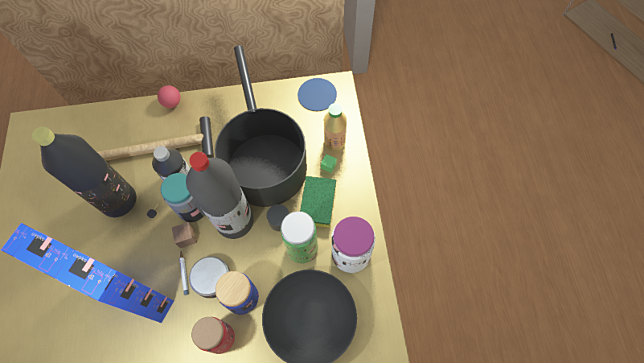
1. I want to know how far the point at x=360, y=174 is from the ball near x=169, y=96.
0.514 metres
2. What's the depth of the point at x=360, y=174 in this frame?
1.076 metres
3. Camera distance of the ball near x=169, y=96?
1.118 metres
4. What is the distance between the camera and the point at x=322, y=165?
1.063 metres
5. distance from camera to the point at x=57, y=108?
1.171 metres
